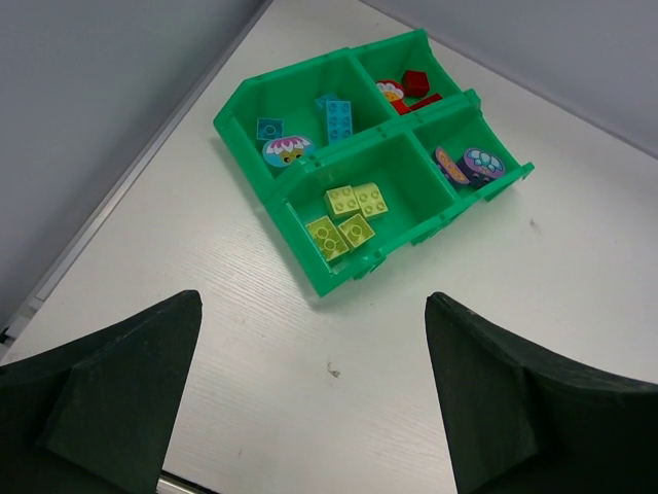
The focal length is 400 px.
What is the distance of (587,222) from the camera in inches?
22.95

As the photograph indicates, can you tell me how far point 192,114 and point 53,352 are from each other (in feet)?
1.505

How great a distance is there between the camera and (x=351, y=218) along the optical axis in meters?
0.454

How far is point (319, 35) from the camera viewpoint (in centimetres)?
59.7

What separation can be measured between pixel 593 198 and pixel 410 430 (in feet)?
1.510

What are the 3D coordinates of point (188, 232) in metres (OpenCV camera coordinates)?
(-0.147, -0.023, 0.435)

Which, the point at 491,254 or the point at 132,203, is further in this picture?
the point at 491,254

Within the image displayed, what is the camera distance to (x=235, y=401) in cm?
38.4

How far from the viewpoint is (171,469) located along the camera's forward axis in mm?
350

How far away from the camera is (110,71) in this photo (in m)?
0.392

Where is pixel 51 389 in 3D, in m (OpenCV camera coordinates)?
(-0.048, 0.024, 0.070)

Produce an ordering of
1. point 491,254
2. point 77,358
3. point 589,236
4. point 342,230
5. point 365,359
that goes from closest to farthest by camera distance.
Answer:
point 77,358 < point 365,359 < point 342,230 < point 491,254 < point 589,236

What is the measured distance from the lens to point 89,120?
1.291ft

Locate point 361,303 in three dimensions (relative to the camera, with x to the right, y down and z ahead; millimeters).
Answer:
(41, 56, 452)

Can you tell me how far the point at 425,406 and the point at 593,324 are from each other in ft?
0.885

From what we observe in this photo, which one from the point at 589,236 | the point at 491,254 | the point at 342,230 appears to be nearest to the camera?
the point at 342,230

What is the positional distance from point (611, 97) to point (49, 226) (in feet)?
2.731

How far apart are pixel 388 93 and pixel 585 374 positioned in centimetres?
51.7

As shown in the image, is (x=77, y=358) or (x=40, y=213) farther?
(x=40, y=213)

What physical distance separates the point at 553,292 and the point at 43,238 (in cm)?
60.0

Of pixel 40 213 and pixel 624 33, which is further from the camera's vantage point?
pixel 624 33

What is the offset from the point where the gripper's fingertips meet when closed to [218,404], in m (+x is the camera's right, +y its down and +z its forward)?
(-0.095, 0.127, 0.230)

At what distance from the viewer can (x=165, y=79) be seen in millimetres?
485

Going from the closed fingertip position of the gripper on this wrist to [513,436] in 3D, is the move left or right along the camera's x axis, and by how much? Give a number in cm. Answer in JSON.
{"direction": "right", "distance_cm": 4.2}

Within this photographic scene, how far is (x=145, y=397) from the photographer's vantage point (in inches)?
4.11

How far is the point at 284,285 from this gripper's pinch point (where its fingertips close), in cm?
29.2

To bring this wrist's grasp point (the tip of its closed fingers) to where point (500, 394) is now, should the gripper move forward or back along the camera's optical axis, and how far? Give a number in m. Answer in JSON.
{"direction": "back", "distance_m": 0.066}
